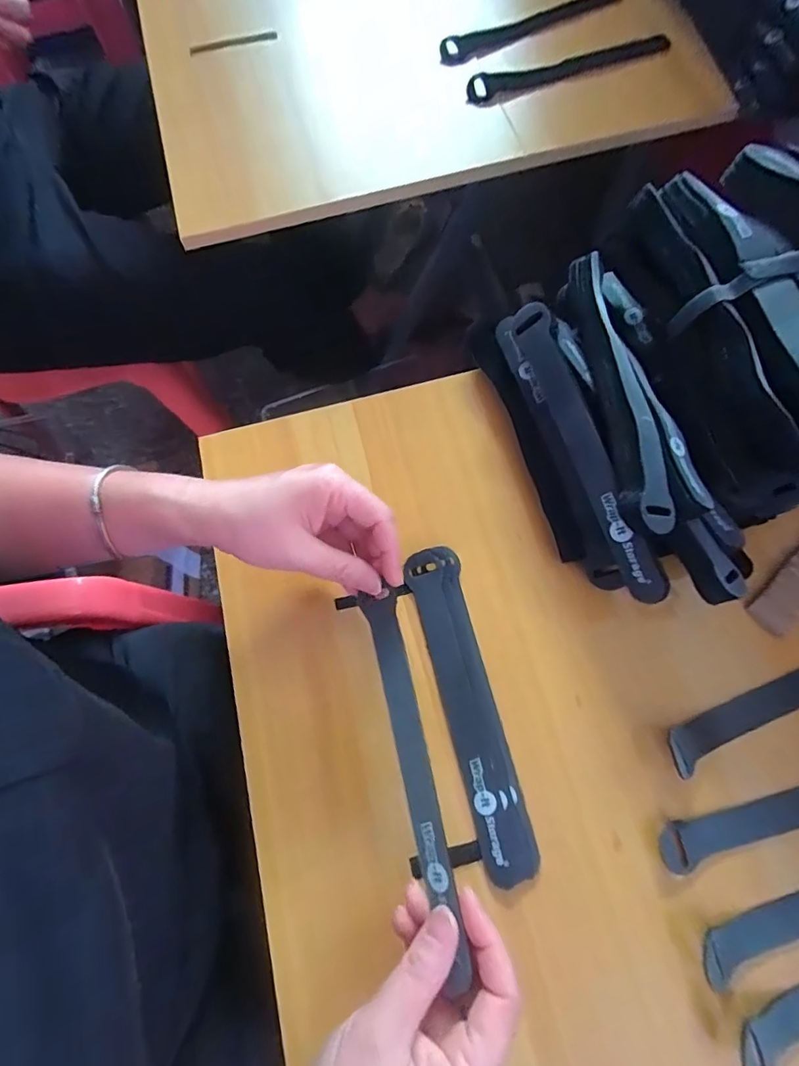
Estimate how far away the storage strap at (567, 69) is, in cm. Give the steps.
Edge pixels: (465, 93), (668, 50)
True size: about 19.7 cm
Size in the image = sqrt((668 - 465)^2 + (93 - 50)^2) = 208 px
Focal length: about 480 px
Distance from the camera = focal length * true size / size in the image = 480 * 19.7 / 208 = 45.5 cm
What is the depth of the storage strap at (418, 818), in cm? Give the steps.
Edge pixels: (376, 599), (459, 998)
True size: about 22.4 cm
Size in the image = sqrt((459 - 376)^2 + (998 - 599)^2) = 408 px
Distance from the camera = focal length * true size / size in the image = 480 * 22.4 / 408 = 26.4 cm
